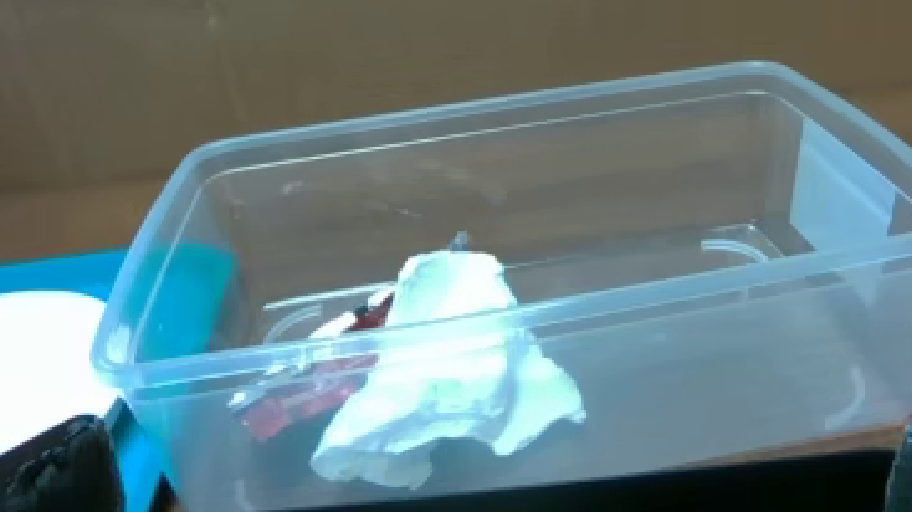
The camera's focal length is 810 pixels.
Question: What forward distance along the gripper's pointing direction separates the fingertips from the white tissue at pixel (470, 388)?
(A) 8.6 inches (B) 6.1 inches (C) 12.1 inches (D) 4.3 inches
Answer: B

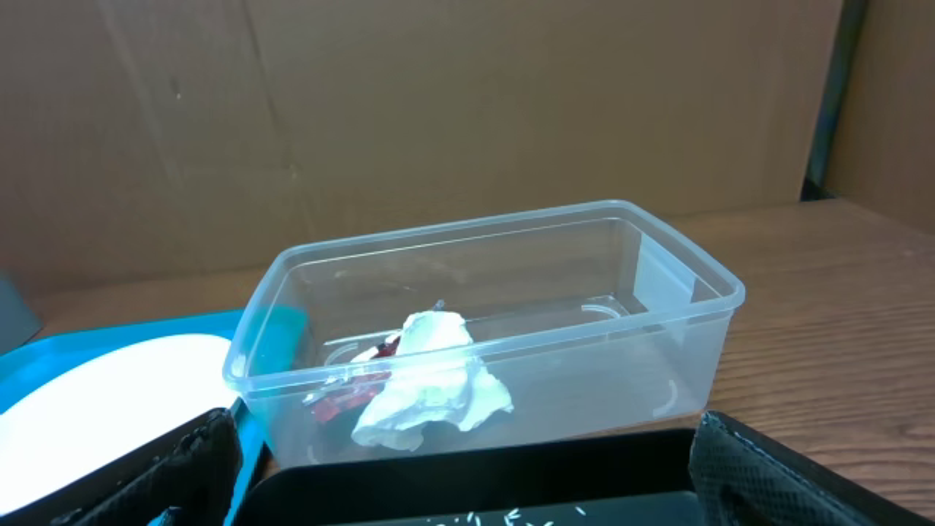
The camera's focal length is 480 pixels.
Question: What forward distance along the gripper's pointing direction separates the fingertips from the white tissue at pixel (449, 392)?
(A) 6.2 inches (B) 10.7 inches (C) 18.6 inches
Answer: A

